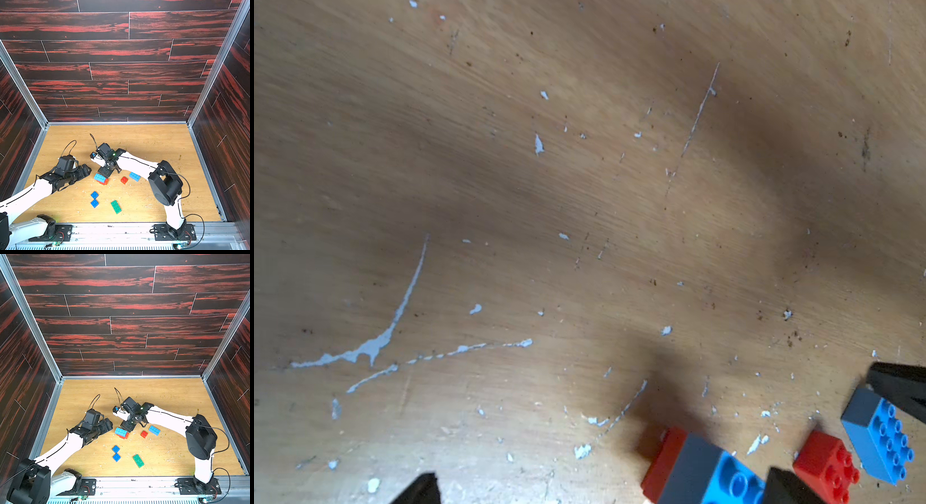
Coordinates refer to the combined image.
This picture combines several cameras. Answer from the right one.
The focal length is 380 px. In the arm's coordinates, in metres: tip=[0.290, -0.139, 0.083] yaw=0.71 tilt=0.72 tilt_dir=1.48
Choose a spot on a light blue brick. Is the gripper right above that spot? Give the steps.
Light blue brick: pixel (723, 494)
Going straight down, the gripper lands at: (499, 405)
Offset right in the picture ~ 0.078 m
Offset up in the picture ~ -0.035 m
Picture right, in the arm's axes = (cos(yaw), sin(yaw)) = (cos(0.71), sin(0.71)) = (0.758, 0.652)
Picture up, in the arm's axes = (-sin(yaw), cos(yaw)) = (-0.652, 0.758)
Move = offset right * picture right + offset up * picture up = 0.078 * (0.758, 0.652) + (-0.035) * (-0.652, 0.758) = (0.082, 0.024) m
Goal = tip + move = (0.290, -0.139) + (0.082, 0.024) = (0.372, -0.115) m
Distance to move = sqrt(0.082**2 + 0.024**2) = 0.085 m
Lined up (within 0.02 m)? 0.085 >= 0.02, so no
